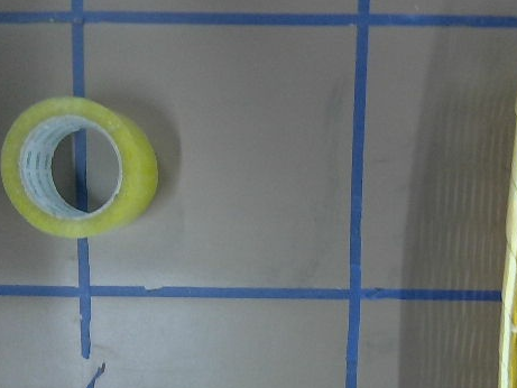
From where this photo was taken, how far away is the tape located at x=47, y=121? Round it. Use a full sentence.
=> The tape located at x=47, y=121 is at a depth of 40 cm.
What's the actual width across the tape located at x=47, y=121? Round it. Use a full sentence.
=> The span of the tape located at x=47, y=121 from edge to edge is 12 cm.
